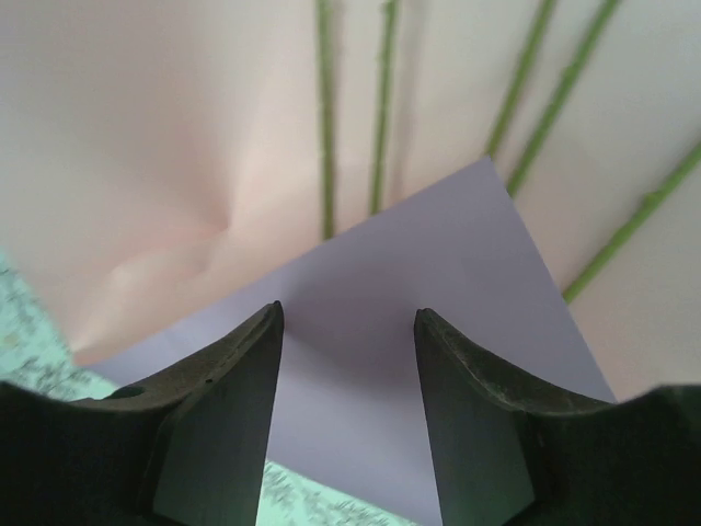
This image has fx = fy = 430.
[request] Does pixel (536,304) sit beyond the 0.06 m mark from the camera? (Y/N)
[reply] Y.
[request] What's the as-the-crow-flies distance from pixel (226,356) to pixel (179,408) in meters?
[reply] 0.034 m.
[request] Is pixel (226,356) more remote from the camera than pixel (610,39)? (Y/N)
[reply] N.
